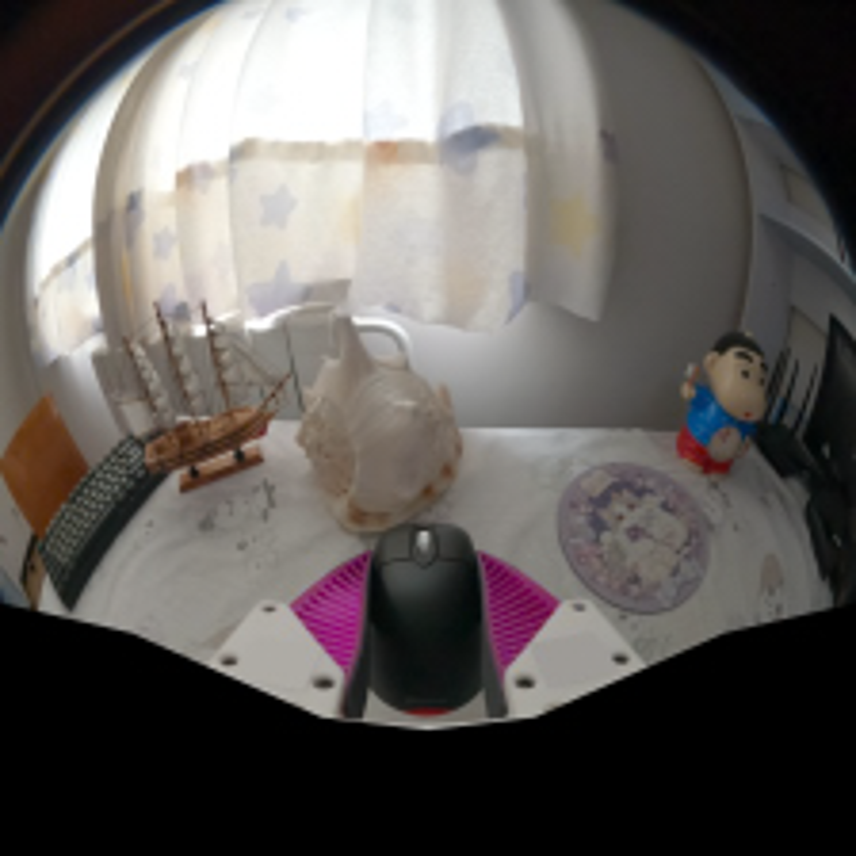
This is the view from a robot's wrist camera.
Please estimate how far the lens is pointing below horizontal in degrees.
37 deg

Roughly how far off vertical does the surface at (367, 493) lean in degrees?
12 deg

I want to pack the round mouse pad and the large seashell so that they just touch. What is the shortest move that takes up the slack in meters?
0.13 m

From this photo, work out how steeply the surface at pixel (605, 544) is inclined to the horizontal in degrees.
1 deg

